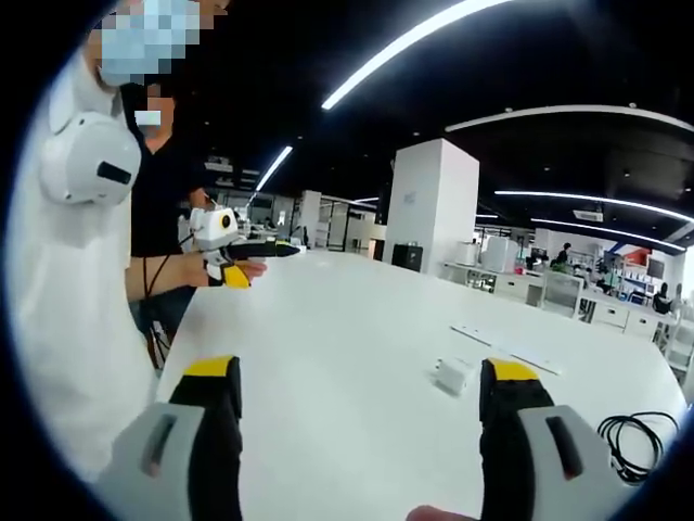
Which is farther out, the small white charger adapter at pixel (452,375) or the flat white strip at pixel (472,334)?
the flat white strip
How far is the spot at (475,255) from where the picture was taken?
264.4 cm
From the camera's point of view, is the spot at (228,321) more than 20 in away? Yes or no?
no
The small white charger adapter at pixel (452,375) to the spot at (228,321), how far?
40.1 cm
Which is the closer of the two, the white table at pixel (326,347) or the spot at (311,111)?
the white table at pixel (326,347)
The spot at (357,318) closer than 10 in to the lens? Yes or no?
no
